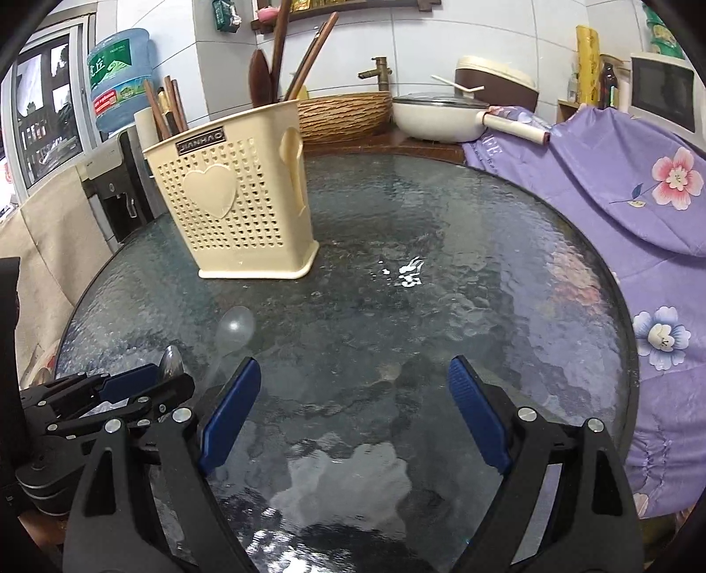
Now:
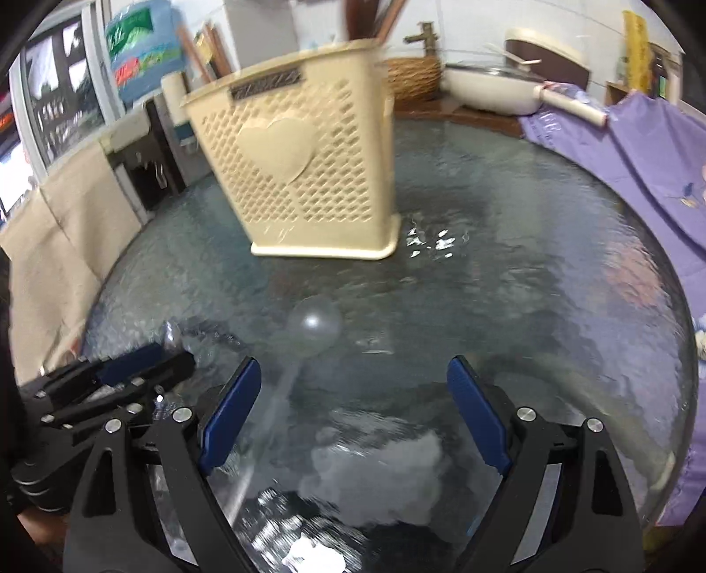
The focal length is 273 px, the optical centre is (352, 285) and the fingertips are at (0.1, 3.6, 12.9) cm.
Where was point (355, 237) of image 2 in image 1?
[274, 261]
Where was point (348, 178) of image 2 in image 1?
[262, 214]
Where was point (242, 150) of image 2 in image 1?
[187, 192]
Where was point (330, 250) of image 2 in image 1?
[257, 272]
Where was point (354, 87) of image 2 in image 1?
[261, 143]
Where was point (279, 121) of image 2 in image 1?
[212, 168]
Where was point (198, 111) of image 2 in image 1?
[155, 158]
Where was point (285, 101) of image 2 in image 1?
[214, 154]
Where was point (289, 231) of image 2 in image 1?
[225, 257]
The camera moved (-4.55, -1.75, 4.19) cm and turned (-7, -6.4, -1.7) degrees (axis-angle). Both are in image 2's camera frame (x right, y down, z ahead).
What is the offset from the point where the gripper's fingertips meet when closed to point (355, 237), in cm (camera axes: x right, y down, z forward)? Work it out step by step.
Match in image 1: (274, 261)
Lens distortion: small
With the camera's turn undone = (274, 261) rotated by (7, 6.4, 1.7) degrees = (306, 226)
Disparity in x = 306 - 355 = -49 px
Pixels from centre = 306 - 352 = -46 px
Depth = (focal length * move right - pixels from centre * move ahead) / disparity = (273 * (-4.55) - (-46) * 4.19) / (-49) = (-1242.15 - (-192.74)) / (-49) = -1049.41 / (-49) = 21.4 cm
Right of the camera = (x - centre x) * depth / focal length = (355 - 352) * 21.4 / 273 = 0.2 cm
Down from the camera = (y - centre y) * depth / focal length = (237 - 285) * 21.4 / 273 = -3.8 cm
From the fingertips = (right, down, depth) - fingertips = (0.2, -3.8, 21.4) - (0.1, 3.6, 12.9) = (0.1, -7.4, 8.5) cm
Between the fingers? no
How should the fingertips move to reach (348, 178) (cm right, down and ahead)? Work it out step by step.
Match in image 1: (262, 214)
Lens distortion: too large to triangulate
Depth: about 16.8 cm
Right of the camera: about -0.3 cm
Down from the camera: about -7.0 cm
From the fingertips = (right, down, depth) - fingertips = (-0.3, -7.0, 16.8) - (0.1, 3.6, 12.9) = (-0.4, -10.6, 3.9) cm
Between the fingers? no
